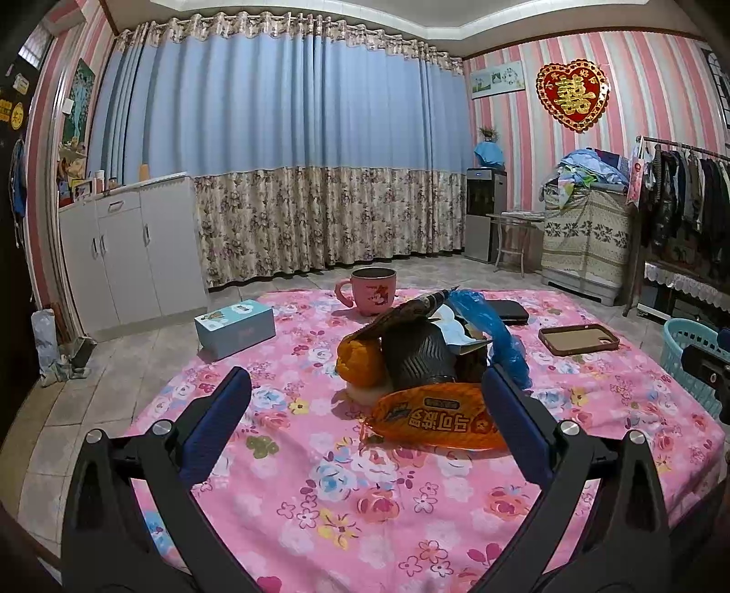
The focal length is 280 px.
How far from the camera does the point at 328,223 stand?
2512 millimetres

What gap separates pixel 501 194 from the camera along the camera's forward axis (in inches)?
105.08

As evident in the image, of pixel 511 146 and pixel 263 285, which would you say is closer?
pixel 263 285

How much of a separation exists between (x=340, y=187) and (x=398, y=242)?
854 mm

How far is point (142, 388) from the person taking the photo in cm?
89.4

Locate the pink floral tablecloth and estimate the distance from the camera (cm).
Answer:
(320, 493), 17.0 cm

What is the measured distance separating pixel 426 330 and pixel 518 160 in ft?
10.117

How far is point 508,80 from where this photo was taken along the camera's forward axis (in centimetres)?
218.9

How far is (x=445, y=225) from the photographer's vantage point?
3.053 metres

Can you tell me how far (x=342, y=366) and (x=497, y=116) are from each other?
342.4 centimetres

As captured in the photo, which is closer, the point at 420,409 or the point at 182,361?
the point at 420,409

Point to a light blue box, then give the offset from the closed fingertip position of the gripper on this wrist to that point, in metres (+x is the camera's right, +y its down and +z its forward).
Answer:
(235,326), offset (-0.181, 0.016, 0.235)

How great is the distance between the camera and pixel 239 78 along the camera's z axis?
5.570 ft

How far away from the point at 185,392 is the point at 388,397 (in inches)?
9.54

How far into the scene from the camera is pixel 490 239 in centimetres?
275.7

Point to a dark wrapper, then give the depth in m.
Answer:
(411, 310), 0.272 m

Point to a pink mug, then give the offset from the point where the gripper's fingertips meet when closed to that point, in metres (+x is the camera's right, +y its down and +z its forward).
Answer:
[372, 292], offset (0.013, -0.031, 0.339)

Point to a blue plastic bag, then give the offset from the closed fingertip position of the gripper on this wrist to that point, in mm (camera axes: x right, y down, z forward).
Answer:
(493, 333), offset (130, 9, 131)

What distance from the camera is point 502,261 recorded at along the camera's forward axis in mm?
2708

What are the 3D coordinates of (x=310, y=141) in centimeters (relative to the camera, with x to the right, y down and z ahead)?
(-46.4, -128.5, 217.0)

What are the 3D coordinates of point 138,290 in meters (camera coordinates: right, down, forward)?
(-1.401, 0.000, 1.337)

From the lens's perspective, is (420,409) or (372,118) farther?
(372,118)

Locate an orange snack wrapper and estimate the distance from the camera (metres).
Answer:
(434, 418), 0.213 metres
